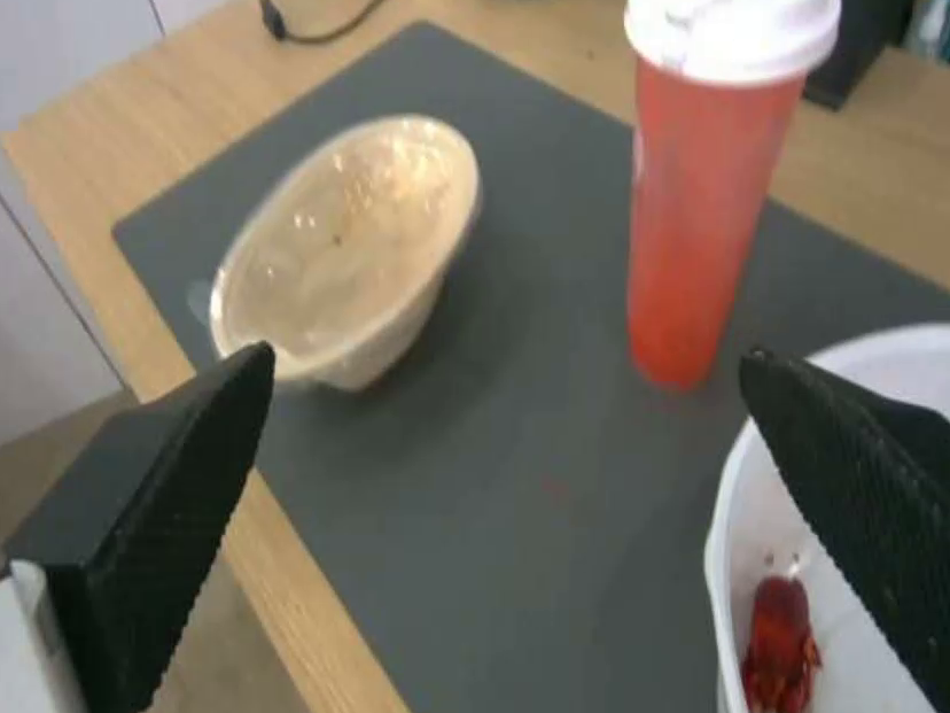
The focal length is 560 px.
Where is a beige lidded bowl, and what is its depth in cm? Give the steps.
Pixel: (350, 248)
Endpoints: (281, 380), (410, 113)
Size in pixels = √((410 - 281)² + (380 - 113)²) = 297 px
Actual size ≈ 20.5 cm
Depth = focal length · actual size / size in pixels = 560 · 20.5 / 297 = 38.7 cm
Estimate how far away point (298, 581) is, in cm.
33.1
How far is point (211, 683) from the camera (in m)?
1.013
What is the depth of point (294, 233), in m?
0.408
